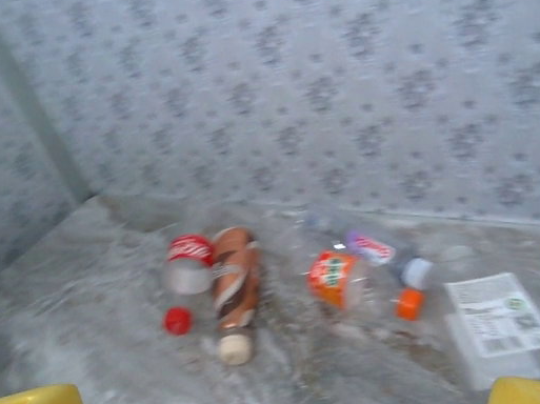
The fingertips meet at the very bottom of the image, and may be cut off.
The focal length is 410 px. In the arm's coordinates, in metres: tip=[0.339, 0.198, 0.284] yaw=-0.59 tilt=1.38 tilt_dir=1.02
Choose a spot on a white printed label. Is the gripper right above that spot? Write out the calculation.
White printed label: pixel (496, 316)
Spot straight below the gripper: below the image
Offset right in the image ~ 0.142 m
Offset up in the image ~ 0.190 m
Image right, in the arm's axes = (cos(yaw), sin(yaw)) = (cos(-0.59), sin(-0.59)) = (0.831, -0.556)
Image up, in the arm's axes = (-sin(yaw), cos(yaw)) = (0.556, 0.831)
Move = offset right * image right + offset up * image up = 0.142 * (0.831, -0.556) + 0.190 * (0.556, 0.831) = (0.224, 0.079) m
New position = tip + move = (0.339, 0.198) + (0.224, 0.079) = (0.563, 0.277) m
Distance to move = sqrt(0.224**2 + 0.079**2) = 0.238 m
Lined up (within 0.02 m)? 0.238 >= 0.02, so no
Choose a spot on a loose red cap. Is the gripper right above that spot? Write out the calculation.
Loose red cap: pixel (178, 322)
Spot straight below the gripper: below the image
Offset right in the image ~ -0.160 m
Offset up in the image ~ 0.253 m
Image right, in the arm's axes = (cos(yaw), sin(yaw)) = (cos(-0.59), sin(-0.59)) = (0.831, -0.556)
Image up, in the arm's axes = (-sin(yaw), cos(yaw)) = (0.556, 0.831)
Move = offset right * image right + offset up * image up = -0.160 * (0.831, -0.556) + 0.253 * (0.556, 0.831) = (0.008, 0.299) m
New position = tip + move = (0.339, 0.198) + (0.008, 0.299) = (0.347, 0.497) m
Distance to move = sqrt(0.008**2 + 0.299**2) = 0.299 m
Lined up (within 0.02 m)? 0.299 >= 0.02, so no
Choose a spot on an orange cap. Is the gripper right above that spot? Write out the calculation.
Orange cap: pixel (410, 303)
Spot straight below the gripper: below the image
Offset right in the image ~ 0.078 m
Offset up in the image ~ 0.228 m
Image right, in the arm's axes = (cos(yaw), sin(yaw)) = (cos(-0.59), sin(-0.59)) = (0.831, -0.556)
Image up, in the arm's axes = (-sin(yaw), cos(yaw)) = (0.556, 0.831)
Move = offset right * image right + offset up * image up = 0.078 * (0.831, -0.556) + 0.228 * (0.556, 0.831) = (0.192, 0.146) m
New position = tip + move = (0.339, 0.198) + (0.192, 0.146) = (0.531, 0.344) m
Distance to move = sqrt(0.192**2 + 0.146**2) = 0.241 m
Lined up (within 0.02 m)? 0.241 >= 0.02, so no
